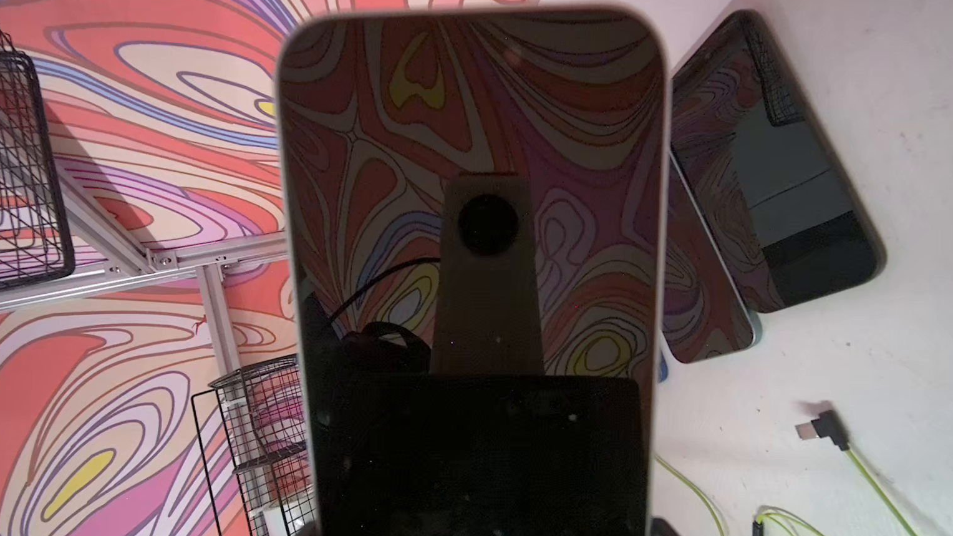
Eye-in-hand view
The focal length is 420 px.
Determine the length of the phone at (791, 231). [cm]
15.2 cm or so.

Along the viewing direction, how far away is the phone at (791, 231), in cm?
Estimated at 23.1 cm.

